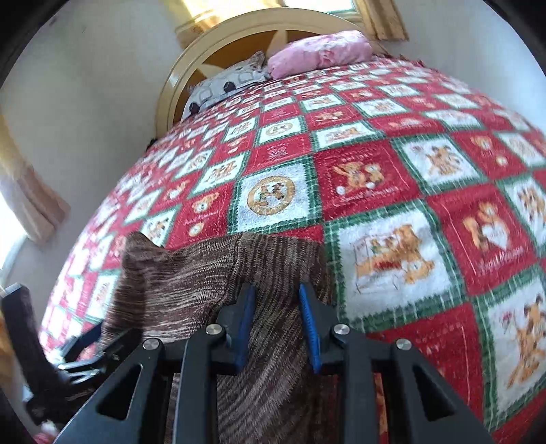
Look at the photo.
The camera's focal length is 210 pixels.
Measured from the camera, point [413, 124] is 0.212 metres away.
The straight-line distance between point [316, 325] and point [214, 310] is 0.060 metres.
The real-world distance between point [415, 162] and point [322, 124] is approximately 0.169 metres.
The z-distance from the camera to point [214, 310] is 0.111 metres.
